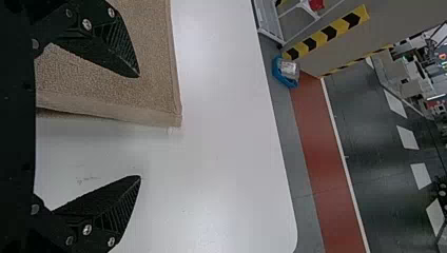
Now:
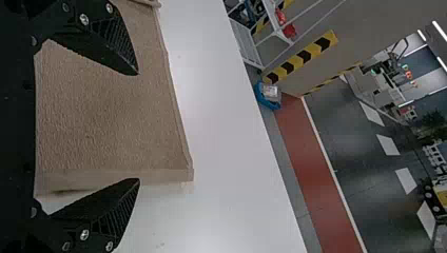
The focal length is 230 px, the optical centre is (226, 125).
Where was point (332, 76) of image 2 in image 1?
[357, 58]
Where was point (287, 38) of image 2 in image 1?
[313, 11]
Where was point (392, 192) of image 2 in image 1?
[403, 185]
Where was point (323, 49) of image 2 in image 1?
[351, 26]
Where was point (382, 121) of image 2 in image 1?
[405, 113]
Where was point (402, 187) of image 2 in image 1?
[415, 181]
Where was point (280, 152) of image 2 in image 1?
[291, 131]
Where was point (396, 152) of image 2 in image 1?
[416, 146]
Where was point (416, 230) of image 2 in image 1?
[422, 225]
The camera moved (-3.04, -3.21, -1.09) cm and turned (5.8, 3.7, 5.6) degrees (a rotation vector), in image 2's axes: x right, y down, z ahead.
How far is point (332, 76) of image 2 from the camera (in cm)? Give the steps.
Match in image 1: (357, 58)
Lens distortion: small
Without the rotation = (357, 58) rotated by (-5.8, -3.7, -5.6) degrees = (329, 73)
Disparity in x = 329 - 332 = -3 px, too small to triangulate
Estimated depth ≈ 263.9 cm
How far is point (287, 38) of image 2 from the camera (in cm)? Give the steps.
Match in image 1: (313, 11)
Lens distortion: small
Without the rotation = (313, 11) rotated by (-5.8, -3.7, -5.6) degrees = (283, 34)
Disparity in x = 283 - 287 = -4 px, too small to triangulate
Estimated depth ≈ 208.2 cm
